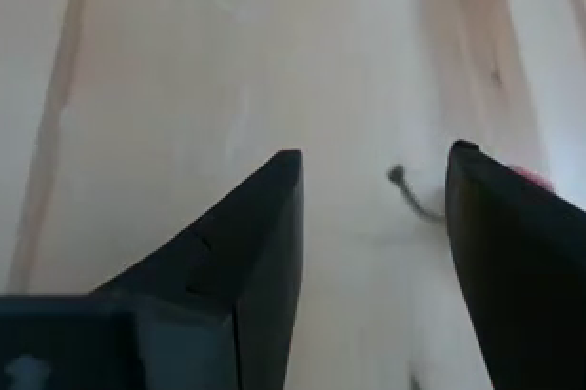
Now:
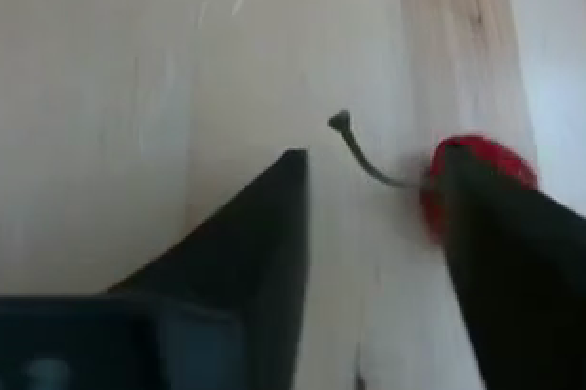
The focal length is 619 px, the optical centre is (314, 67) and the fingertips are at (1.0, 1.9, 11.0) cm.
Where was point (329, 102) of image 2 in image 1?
[374, 145]
